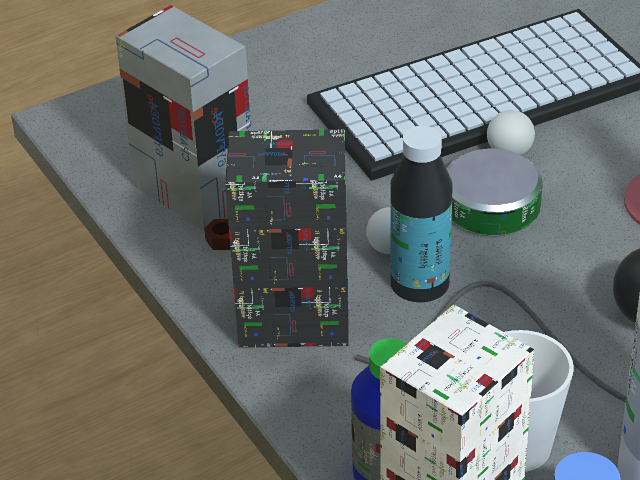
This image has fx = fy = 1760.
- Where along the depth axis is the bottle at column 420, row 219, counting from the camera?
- About 139 centimeters.
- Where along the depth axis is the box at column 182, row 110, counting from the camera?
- About 145 centimeters.
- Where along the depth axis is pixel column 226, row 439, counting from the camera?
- About 229 centimeters.
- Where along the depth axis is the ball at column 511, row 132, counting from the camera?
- About 156 centimeters.
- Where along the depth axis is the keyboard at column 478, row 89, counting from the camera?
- About 164 centimeters.
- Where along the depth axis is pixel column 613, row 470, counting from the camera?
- About 123 centimeters.
